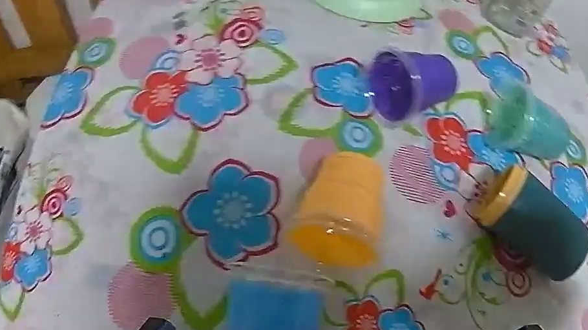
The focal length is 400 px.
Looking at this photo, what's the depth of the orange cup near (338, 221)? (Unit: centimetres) 25.9 cm
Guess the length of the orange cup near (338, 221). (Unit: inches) 3.5 in
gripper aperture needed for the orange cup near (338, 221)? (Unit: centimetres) 5.9 cm
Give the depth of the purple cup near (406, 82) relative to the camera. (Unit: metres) 0.370 m
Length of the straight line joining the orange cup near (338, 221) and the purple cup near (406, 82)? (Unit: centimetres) 18.4 cm
